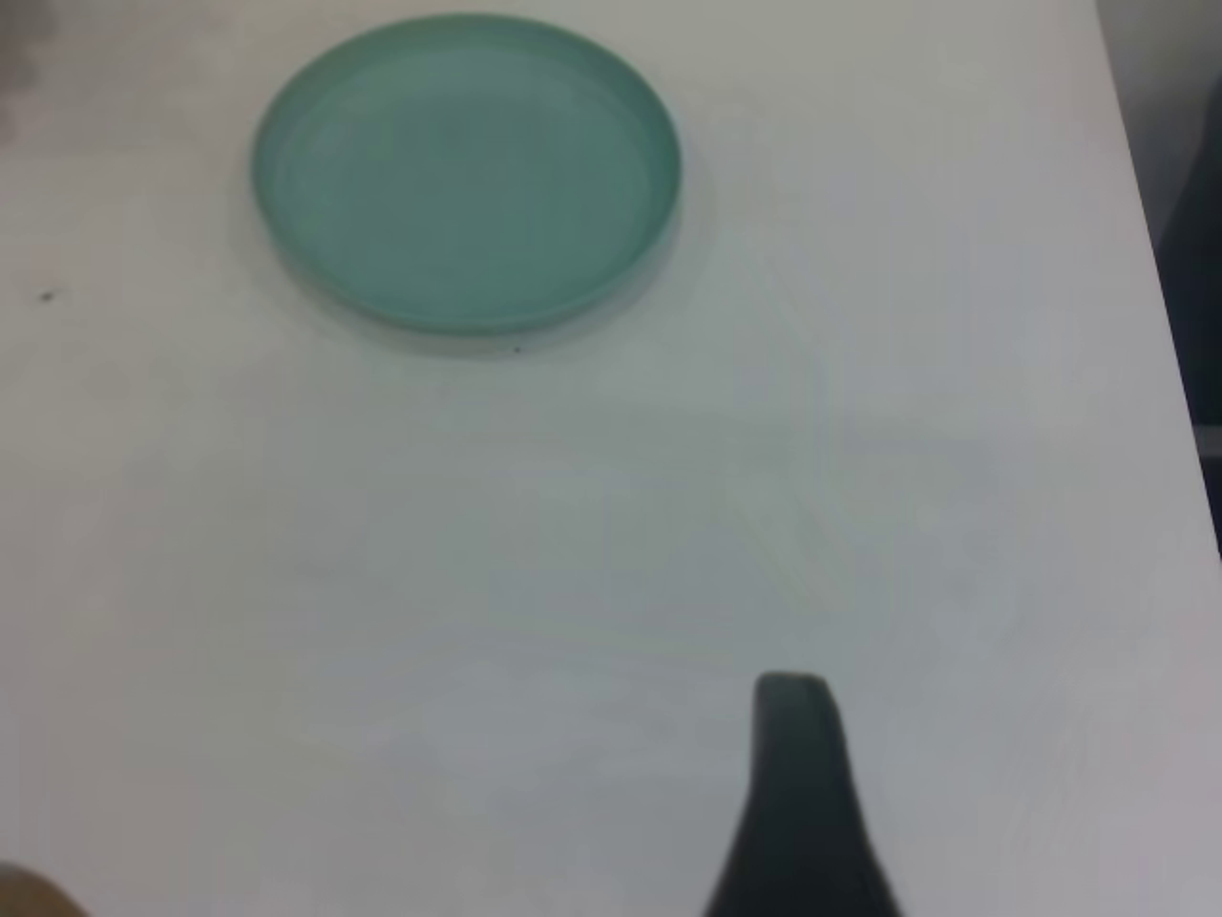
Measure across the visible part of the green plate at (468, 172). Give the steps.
Actual size ≈ 20.4 cm
Edges: (254, 174), (678, 174)
Apparent size = 678 - 254 = 424 px
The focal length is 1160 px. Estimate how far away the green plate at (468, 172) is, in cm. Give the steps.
Distance = focal length * actual size / apparent size = 1160 * 20.4 / 424 = 55.8 cm
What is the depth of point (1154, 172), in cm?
97.7
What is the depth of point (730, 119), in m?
0.61
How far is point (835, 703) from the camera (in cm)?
44.9
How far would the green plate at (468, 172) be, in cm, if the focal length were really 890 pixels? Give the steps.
Distance = focal length * actual size / apparent size = 890 * 20.4 / 424 = 42.8 cm
